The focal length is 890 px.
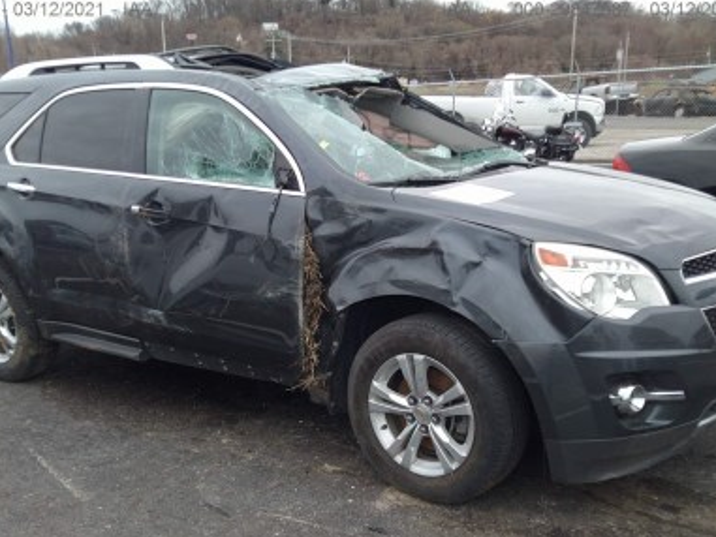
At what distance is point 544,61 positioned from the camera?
6813cm

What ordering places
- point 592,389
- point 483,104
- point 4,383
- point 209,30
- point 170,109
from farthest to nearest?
point 209,30, point 483,104, point 4,383, point 170,109, point 592,389

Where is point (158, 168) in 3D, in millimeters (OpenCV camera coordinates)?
(-982, -492, 4399)

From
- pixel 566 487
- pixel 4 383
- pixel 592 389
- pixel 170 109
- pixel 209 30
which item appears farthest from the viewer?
pixel 209 30

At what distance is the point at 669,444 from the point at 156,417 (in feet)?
8.77

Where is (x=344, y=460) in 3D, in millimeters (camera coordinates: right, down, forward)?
(-61, 901, 4086)

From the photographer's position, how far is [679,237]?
3554 millimetres

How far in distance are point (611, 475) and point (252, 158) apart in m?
2.07

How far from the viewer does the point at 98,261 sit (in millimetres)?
4528

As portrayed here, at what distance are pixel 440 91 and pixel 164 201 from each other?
22.5 meters

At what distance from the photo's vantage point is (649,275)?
10.9ft

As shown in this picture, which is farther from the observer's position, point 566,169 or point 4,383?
point 4,383

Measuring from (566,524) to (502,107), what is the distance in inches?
792

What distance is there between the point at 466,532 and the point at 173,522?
3.89ft

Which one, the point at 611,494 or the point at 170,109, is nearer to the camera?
the point at 611,494

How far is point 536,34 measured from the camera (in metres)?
77.7

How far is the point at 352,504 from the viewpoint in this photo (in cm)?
365

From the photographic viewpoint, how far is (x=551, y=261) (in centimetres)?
330

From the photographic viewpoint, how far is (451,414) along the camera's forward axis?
11.4 ft

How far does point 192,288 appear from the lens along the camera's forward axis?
13.6ft

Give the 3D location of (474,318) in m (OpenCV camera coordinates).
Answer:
(0.44, 0.19, 3.33)

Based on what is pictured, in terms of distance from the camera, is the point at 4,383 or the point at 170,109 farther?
the point at 4,383

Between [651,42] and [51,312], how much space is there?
66342mm
